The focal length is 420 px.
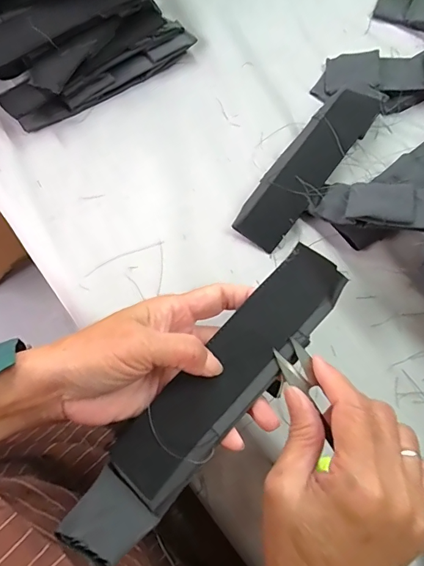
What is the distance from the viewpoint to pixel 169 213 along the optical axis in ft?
1.261

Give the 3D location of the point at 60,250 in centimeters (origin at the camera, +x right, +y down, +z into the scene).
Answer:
(-13.3, -2.8, 36.9)

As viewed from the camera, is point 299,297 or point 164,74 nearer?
point 299,297

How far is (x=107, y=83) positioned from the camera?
1.407 ft

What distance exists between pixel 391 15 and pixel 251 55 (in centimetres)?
17.5

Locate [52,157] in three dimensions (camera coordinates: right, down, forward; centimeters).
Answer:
(-15.5, -12.2, 40.8)

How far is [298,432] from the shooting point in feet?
0.772

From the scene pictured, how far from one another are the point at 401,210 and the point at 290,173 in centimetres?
9.8

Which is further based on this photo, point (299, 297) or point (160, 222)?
point (160, 222)

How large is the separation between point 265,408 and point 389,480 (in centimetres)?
7.6

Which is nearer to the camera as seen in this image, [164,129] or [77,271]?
[77,271]

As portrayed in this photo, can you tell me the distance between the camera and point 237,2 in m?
0.476

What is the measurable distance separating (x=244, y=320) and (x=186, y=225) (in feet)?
0.455

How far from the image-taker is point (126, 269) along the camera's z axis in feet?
1.206

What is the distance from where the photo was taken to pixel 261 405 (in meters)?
0.254

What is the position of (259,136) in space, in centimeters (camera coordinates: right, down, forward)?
(4.7, -14.5, 41.6)

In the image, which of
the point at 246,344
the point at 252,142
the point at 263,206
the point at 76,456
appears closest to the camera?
the point at 246,344

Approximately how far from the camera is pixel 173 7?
1.588 ft

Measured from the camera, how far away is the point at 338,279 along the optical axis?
0.277 m

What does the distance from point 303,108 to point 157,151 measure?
156 millimetres

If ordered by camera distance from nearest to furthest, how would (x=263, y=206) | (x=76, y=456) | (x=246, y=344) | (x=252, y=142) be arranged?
1. (x=246, y=344)
2. (x=76, y=456)
3. (x=263, y=206)
4. (x=252, y=142)

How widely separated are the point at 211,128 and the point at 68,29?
0.539ft

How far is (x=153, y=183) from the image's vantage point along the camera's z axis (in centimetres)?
39.4
